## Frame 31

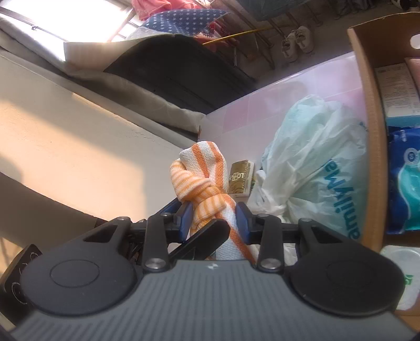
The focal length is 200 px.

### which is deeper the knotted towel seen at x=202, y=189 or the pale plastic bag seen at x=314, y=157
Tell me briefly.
The pale plastic bag is more distant.

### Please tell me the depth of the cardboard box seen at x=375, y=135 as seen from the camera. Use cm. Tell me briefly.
About 15.2 centimeters.

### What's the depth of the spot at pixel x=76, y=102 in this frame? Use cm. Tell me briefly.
About 43.9 centimeters.

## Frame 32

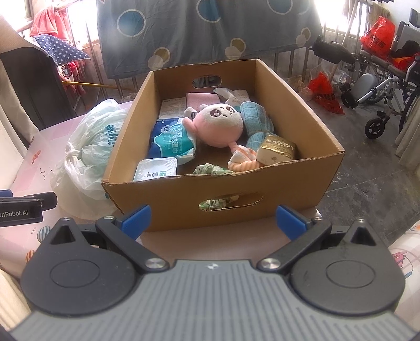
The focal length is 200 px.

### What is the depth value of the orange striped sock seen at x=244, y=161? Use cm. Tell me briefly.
Roughly 30.9 centimeters.

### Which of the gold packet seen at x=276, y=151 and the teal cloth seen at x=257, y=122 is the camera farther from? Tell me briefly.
It's the teal cloth.

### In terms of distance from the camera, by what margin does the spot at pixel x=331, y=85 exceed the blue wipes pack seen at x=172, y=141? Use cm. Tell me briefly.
It's 84.3 centimeters deeper.

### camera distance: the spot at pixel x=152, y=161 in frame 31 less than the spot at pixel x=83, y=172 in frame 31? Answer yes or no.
no

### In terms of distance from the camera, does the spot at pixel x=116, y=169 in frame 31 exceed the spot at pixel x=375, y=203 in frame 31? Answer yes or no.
yes

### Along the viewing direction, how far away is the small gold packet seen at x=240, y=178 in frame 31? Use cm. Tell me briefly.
Looks like 44.2 centimeters.

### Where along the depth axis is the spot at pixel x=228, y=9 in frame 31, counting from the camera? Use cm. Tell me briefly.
I'd estimate 114.3 centimeters.

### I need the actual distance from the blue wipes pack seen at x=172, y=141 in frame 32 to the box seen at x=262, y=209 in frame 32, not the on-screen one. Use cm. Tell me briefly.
Roughly 19.3 centimeters in a straight line.

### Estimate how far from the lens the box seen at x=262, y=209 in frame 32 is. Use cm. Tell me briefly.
Around 26.2 centimeters.

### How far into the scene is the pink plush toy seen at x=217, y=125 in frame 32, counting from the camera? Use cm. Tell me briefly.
It's 34.8 centimeters away.

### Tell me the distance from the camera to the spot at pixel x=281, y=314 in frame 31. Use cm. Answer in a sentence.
The camera is 3.6 centimeters from the spot at pixel x=281, y=314 in frame 31.

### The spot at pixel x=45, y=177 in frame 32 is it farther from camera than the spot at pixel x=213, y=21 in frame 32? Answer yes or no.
no

